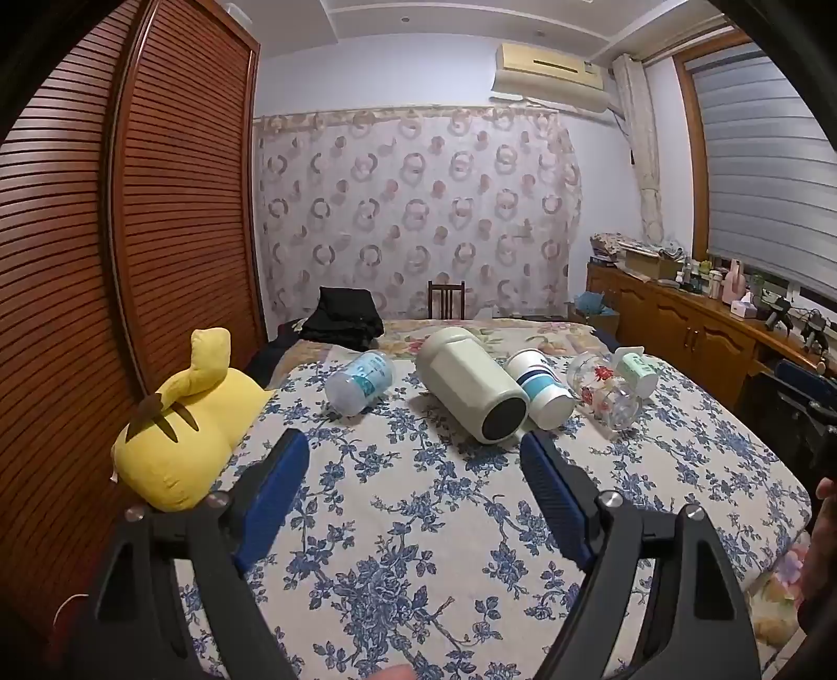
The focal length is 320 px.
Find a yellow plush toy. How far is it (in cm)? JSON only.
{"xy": [181, 438], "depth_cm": 45.4}
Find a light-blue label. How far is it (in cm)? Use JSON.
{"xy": [370, 374], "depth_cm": 37.9}
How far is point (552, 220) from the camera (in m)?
1.983
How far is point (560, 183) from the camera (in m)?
1.885
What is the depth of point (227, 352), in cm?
61.5
